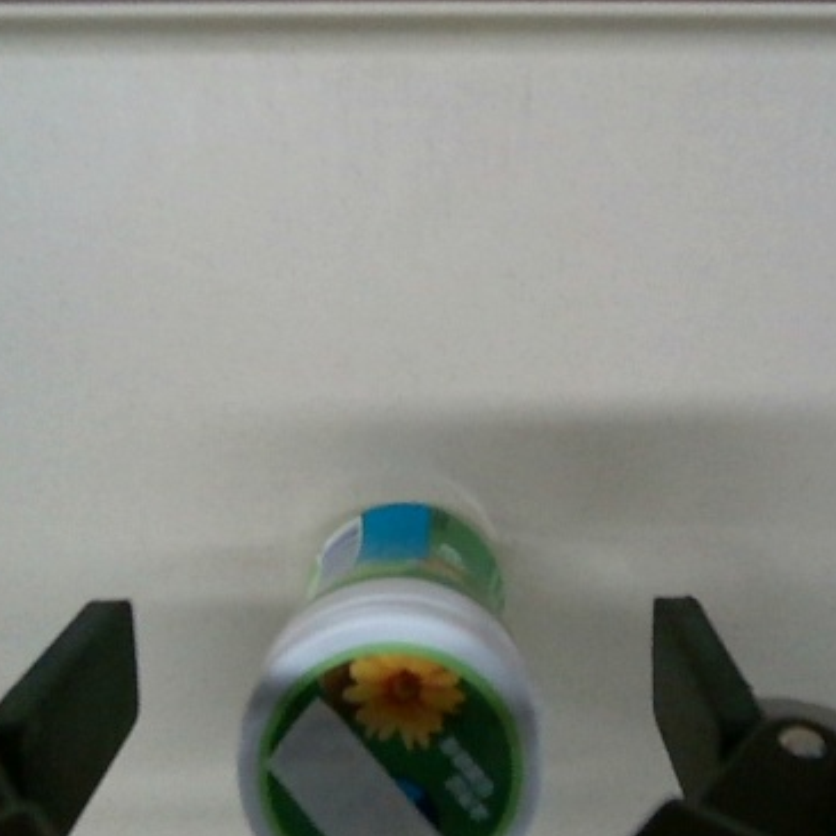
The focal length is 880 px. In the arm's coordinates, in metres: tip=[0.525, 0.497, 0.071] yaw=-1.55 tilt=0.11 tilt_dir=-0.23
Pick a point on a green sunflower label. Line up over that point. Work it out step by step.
Green sunflower label: at (389, 748)
Where the gripper would land: (399, 597)
Error right in the image ≈ -0.002 m
Error up in the image ≈ -0.024 m
Image right, in the arm's axes = (cos(yaw), sin(yaw)) = (cos(-1.55), sin(-1.55)) = (0.021, -1.000)
Image up, in the arm's axes = (-sin(yaw), cos(yaw)) = (1.000, 0.021)
Move = error right × image right + error up × image up = -0.002 × (0.021, -1.000) + (-0.024) × (1.000, 0.021) = (-0.024, 0.001) m
New position = tip + move = (0.525, 0.497) + (-0.024, 0.001) = (0.501, 0.498) m
Distance to move = √((-0.024)² + 0.001²) = 0.024 m
Lined up before the move (within 0.02 m)? 0.024 ≥ 0.02, so no
